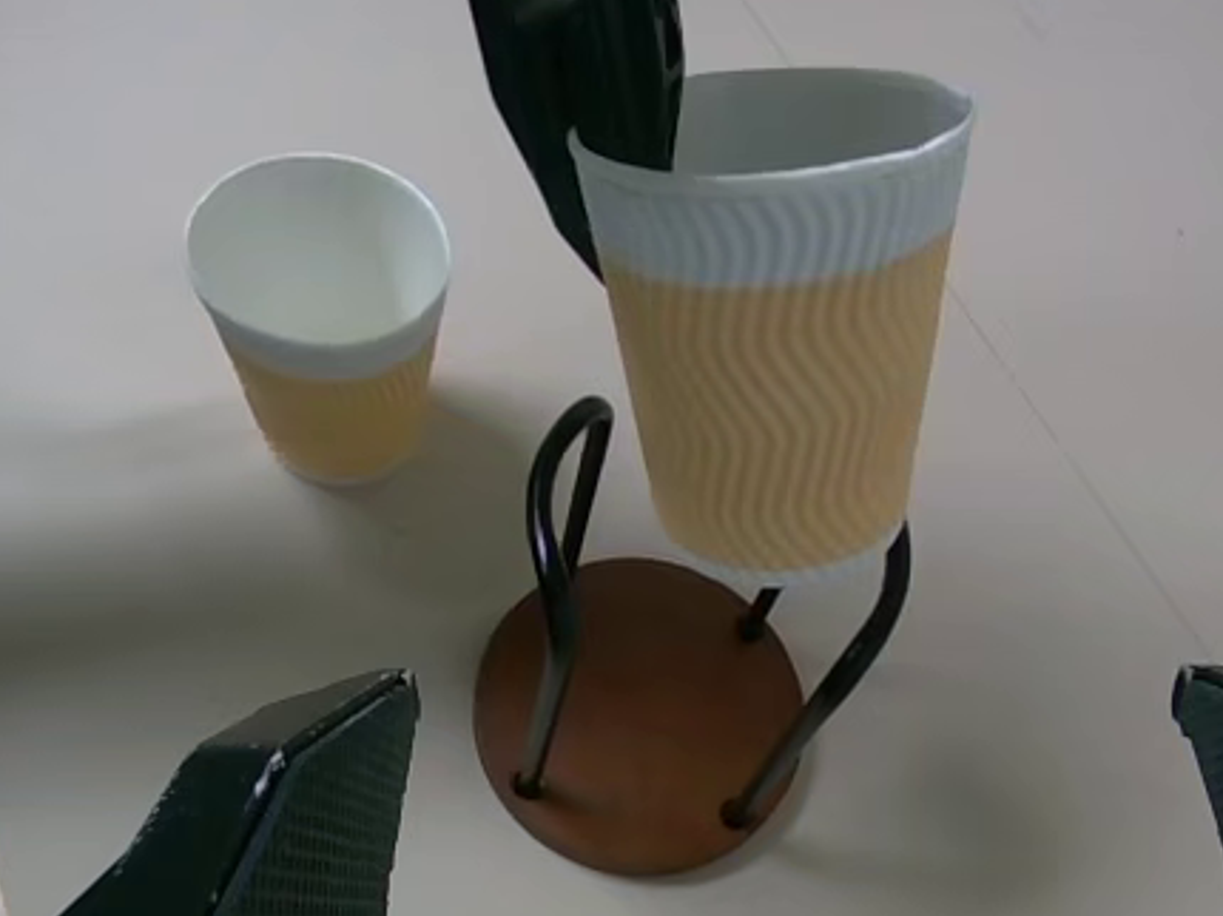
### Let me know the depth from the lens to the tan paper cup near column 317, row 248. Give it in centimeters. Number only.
34.6

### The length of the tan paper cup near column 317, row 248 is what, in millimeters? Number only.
101

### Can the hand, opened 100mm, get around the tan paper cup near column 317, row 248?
Yep.

